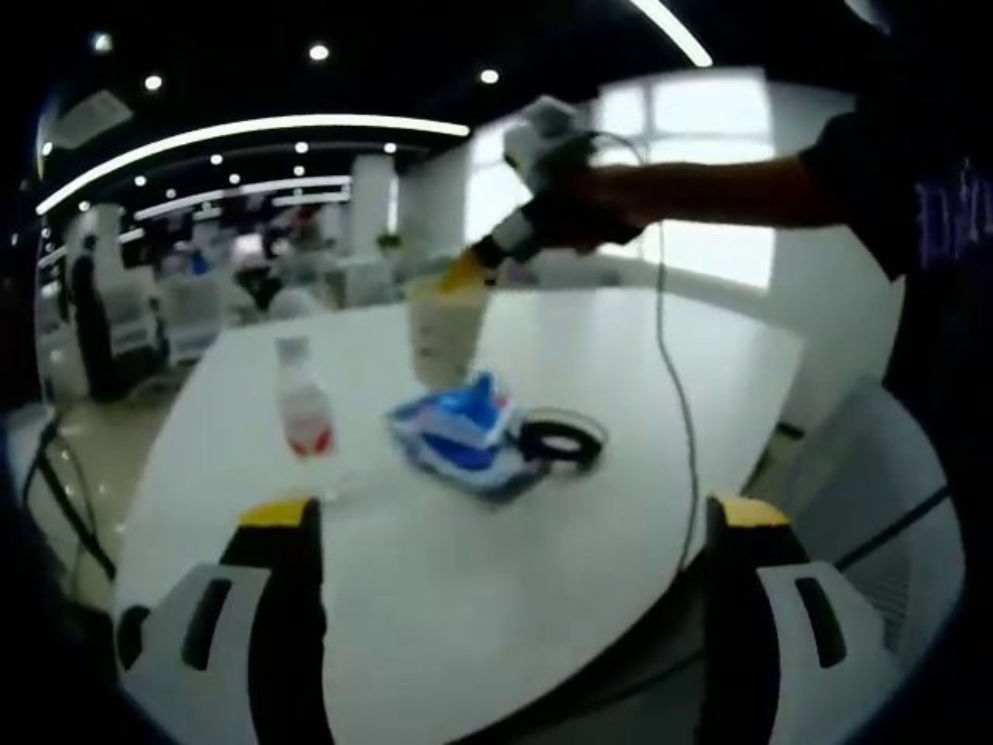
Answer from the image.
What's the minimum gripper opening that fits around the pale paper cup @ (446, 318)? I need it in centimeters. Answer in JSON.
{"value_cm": 5.6}
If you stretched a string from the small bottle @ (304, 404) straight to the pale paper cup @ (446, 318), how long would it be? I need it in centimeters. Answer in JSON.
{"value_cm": 15.0}
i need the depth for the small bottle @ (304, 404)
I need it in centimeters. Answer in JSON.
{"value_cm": 24.9}
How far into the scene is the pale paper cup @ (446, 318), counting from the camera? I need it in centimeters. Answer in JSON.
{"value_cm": 24.5}
